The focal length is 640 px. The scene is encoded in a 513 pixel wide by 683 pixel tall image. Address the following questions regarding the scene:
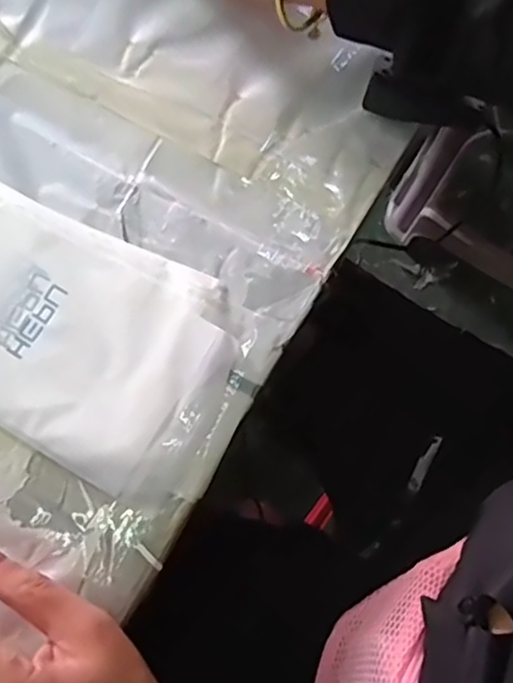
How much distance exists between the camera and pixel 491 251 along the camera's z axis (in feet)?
3.286

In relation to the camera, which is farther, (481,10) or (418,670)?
(418,670)

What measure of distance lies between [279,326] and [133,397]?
93mm

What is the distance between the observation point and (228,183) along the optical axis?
0.405 metres

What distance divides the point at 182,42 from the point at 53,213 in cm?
14.5

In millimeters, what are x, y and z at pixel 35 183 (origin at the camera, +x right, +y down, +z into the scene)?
(-135, -96, 403)

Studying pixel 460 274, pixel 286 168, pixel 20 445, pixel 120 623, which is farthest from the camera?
pixel 460 274

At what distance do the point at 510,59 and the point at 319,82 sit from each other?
0.140m

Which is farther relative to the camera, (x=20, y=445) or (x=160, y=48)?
(x=160, y=48)

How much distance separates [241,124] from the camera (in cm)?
41.2

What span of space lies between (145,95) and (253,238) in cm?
12.1

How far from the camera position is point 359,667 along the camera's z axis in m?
0.376

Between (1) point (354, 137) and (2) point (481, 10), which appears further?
(1) point (354, 137)

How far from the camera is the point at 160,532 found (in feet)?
1.153

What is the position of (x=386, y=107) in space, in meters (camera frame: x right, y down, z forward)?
(0.081, -0.144, 0.394)

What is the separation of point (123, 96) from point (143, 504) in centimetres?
25.6

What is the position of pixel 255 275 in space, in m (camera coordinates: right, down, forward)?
(0.000, -0.039, 0.383)

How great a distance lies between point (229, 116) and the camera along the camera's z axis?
0.414m

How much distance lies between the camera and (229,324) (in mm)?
373

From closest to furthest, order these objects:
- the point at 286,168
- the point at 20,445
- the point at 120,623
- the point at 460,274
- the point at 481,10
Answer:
the point at 481,10, the point at 120,623, the point at 20,445, the point at 286,168, the point at 460,274

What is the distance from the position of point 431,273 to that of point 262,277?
83.5cm

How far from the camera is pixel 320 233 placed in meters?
0.393

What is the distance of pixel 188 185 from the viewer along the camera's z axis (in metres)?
0.402
